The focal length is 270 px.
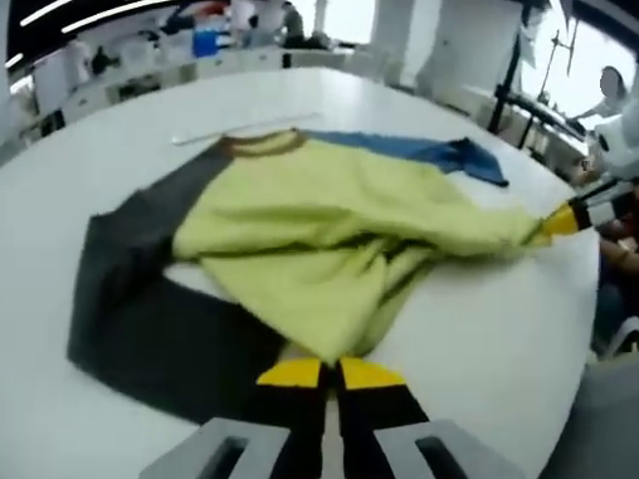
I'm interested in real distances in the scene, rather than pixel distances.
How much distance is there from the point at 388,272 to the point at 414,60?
4458 millimetres

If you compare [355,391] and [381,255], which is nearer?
[355,391]

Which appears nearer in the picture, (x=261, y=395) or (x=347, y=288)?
(x=261, y=395)

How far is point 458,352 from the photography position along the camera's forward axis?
6.26 inches

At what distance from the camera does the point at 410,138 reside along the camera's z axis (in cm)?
43.6

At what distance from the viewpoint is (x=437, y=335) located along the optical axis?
17.0 cm

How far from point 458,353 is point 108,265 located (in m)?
0.279

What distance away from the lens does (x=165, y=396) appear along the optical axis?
0.119 metres

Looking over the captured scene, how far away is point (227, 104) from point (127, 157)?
0.888ft

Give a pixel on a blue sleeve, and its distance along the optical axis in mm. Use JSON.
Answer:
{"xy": [432, 151], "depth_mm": 397}

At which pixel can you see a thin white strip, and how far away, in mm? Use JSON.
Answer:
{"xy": [245, 128], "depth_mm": 413}

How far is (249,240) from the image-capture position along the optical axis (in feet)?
0.610

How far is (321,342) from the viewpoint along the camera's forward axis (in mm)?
117

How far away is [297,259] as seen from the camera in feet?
0.600

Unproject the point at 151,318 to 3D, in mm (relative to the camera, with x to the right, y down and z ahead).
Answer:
(-117, 54, 153)

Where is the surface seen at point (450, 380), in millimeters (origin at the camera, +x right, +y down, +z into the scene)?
(86, 92, 142)

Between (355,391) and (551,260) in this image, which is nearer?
(355,391)

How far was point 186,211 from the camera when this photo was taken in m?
0.239

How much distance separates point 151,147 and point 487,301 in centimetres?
49.5

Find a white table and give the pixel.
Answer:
[29,264]
